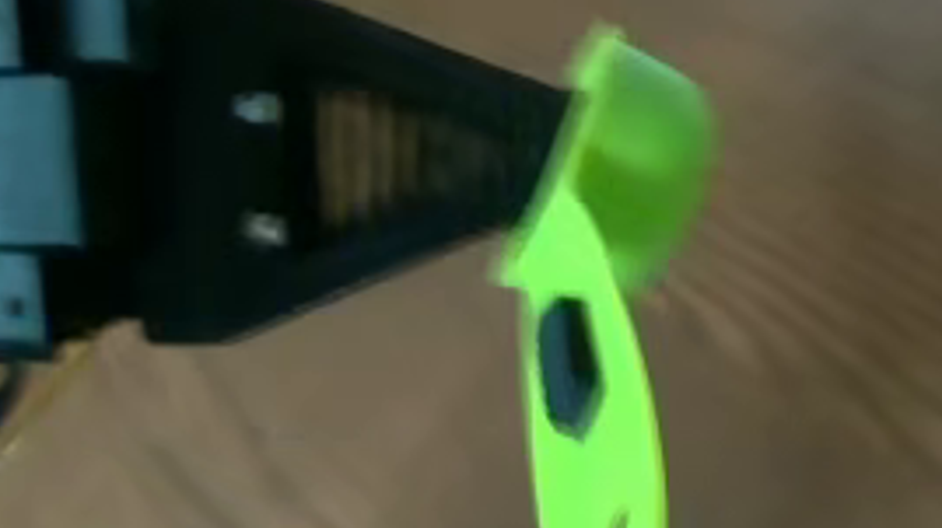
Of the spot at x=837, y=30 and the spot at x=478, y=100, the spot at x=478, y=100 is higher.
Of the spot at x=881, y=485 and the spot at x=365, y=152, the spot at x=881, y=485 is lower.
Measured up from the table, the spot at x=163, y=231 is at 11.6 inches.
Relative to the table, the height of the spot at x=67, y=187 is 12.4 inches.
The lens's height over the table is 14.9 inches.
